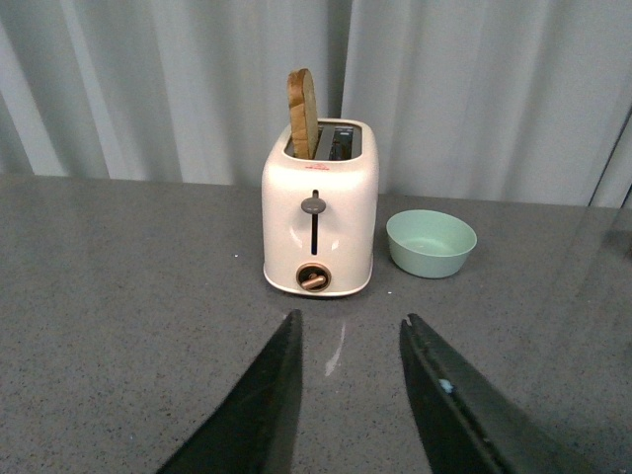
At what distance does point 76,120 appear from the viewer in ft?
2.40

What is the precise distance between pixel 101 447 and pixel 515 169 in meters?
0.72

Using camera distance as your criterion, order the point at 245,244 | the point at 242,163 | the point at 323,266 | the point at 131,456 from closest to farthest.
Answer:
the point at 131,456
the point at 323,266
the point at 245,244
the point at 242,163

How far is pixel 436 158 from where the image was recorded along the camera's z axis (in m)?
0.70

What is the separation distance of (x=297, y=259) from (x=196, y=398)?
17.1cm

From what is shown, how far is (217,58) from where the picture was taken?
640 millimetres

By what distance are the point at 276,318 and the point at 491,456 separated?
0.40 meters

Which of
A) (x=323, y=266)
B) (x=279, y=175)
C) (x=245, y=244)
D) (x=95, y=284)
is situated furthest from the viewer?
(x=245, y=244)

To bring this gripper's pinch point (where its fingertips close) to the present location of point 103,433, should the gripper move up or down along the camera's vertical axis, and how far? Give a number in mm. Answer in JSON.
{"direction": "down", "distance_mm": 138}

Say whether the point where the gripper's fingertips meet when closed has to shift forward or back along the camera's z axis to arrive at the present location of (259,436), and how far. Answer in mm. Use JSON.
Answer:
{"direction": "back", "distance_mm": 41}

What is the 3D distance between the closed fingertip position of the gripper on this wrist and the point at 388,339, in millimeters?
343

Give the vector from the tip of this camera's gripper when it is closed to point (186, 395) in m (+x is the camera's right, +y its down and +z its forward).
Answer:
(-0.128, 0.119, 0.258)

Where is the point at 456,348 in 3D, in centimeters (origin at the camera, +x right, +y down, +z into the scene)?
(15.0, 11.2, 41.8)

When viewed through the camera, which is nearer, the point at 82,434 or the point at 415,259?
the point at 82,434

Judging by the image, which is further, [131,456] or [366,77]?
[366,77]

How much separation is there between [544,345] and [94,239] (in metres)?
0.61

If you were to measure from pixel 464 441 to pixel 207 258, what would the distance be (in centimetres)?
51.3

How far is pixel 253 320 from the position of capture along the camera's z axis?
17.56 inches

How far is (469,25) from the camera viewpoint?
1.889 feet

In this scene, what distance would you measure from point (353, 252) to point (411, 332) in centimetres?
33.9

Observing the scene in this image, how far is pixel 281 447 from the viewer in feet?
0.25

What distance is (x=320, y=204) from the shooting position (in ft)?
1.24

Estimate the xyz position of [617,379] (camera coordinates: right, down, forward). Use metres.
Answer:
(0.296, 0.134, 0.382)

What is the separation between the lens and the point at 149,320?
1.453 feet

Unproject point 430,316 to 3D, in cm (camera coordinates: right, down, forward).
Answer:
(13.4, 8.6, 45.9)

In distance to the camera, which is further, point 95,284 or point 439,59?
point 439,59

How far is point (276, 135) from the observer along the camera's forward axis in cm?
68.5
